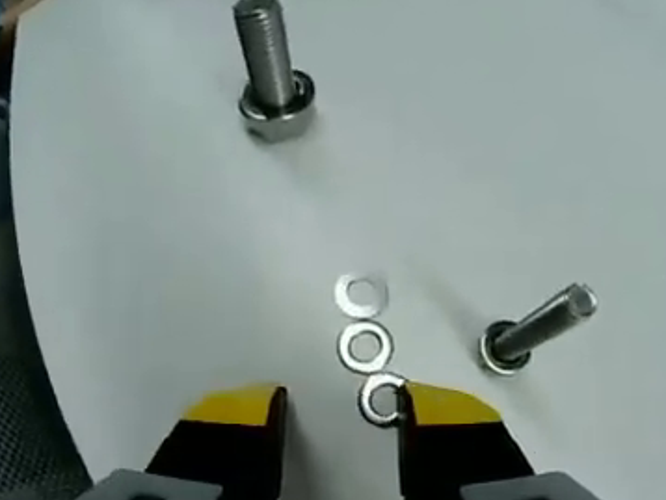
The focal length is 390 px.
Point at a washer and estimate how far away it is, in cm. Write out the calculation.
Location: (363, 328)
Edge pixels: (337, 348), (391, 348)
Apparent size = 391 - 337 = 54 px
Physical size ≈ 1.9 cm
Depth = focal length × physical size / apparent size = 390 × 1.9 / 54 = 13.7 cm
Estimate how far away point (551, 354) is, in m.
0.12
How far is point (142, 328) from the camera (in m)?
0.14
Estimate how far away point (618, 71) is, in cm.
19.9
